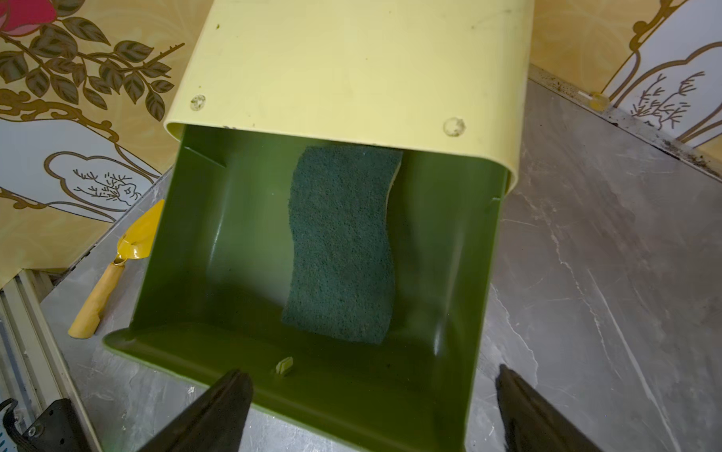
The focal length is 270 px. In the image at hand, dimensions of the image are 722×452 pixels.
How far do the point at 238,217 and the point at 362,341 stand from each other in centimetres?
12.4

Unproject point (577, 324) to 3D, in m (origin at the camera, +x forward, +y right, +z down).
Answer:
(0.279, 0.231, 0.098)

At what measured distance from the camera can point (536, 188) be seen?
32.9 centimetres

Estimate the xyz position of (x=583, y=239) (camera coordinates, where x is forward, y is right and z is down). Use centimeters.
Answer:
(30.2, 25.6, 1.5)

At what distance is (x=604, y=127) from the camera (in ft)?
1.11

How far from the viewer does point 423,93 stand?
0.417 feet

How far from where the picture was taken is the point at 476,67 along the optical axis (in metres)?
0.13

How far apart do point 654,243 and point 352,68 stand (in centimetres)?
37.2

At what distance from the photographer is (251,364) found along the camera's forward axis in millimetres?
152

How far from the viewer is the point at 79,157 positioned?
0.40 meters

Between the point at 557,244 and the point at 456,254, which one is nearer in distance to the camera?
the point at 456,254

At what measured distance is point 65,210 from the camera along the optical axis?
428 millimetres

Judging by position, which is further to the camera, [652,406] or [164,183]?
[164,183]

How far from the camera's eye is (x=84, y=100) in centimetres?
37.1

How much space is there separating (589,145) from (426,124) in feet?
1.11

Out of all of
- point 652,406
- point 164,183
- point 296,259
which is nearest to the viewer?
point 296,259

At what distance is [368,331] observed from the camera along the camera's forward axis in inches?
6.38

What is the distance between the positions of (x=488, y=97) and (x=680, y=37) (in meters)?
0.33

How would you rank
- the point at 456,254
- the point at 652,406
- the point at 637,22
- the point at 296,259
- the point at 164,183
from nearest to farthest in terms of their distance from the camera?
the point at 456,254 → the point at 296,259 → the point at 652,406 → the point at 637,22 → the point at 164,183

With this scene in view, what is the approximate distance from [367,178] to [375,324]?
0.09 m

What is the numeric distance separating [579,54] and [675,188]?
7.41 inches

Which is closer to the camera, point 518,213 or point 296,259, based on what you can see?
point 296,259

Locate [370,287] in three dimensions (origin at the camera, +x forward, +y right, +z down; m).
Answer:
(0.166, 0.006, 0.036)
